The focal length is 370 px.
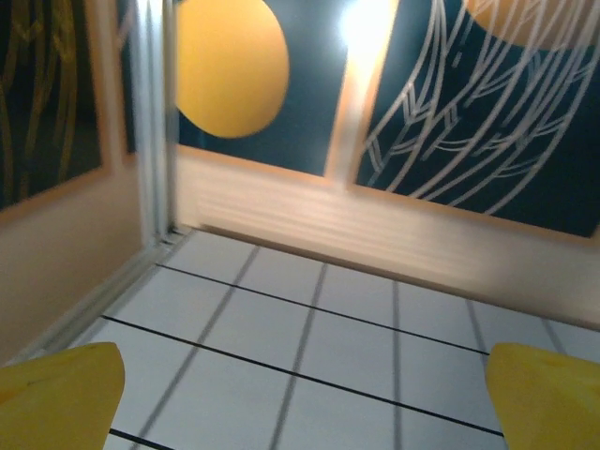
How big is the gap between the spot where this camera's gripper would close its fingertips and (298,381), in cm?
27.7

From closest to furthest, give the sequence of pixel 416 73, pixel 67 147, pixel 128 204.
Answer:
1. pixel 67 147
2. pixel 416 73
3. pixel 128 204

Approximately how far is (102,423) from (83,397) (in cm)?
1.2

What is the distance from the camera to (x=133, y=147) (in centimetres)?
49.0

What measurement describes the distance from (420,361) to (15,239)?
417 millimetres

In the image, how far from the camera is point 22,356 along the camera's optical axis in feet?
1.07

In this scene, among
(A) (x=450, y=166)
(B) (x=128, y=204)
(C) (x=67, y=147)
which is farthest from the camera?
(B) (x=128, y=204)

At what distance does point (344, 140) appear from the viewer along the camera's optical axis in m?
0.48

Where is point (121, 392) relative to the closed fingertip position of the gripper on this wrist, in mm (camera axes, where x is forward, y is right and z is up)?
(1, -47, -8)

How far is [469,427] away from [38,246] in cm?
44.5

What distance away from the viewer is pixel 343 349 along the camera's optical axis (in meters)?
0.39

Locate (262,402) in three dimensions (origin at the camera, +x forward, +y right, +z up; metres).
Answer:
(0.322, -0.031, -0.153)

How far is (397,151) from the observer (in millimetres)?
471

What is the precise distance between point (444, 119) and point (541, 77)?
4.17 inches

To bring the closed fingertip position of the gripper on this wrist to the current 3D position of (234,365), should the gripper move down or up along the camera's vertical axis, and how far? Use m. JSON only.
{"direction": "down", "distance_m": 0.097}

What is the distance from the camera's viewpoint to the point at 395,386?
1.175 ft

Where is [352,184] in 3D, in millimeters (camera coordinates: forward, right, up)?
(500, 74, 58)

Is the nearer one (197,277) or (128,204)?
(197,277)

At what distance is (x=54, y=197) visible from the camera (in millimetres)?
378

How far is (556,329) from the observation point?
1.546 ft

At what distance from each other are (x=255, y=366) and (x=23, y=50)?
0.35m

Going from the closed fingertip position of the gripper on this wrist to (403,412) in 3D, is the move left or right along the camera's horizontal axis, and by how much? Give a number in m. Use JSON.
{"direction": "right", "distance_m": 0.094}

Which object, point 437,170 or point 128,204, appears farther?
point 128,204

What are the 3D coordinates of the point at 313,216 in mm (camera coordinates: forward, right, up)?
(529, 22, 16)

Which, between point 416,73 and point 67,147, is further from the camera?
point 416,73

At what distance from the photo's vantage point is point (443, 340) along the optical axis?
425 mm

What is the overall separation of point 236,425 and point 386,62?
16.02 inches
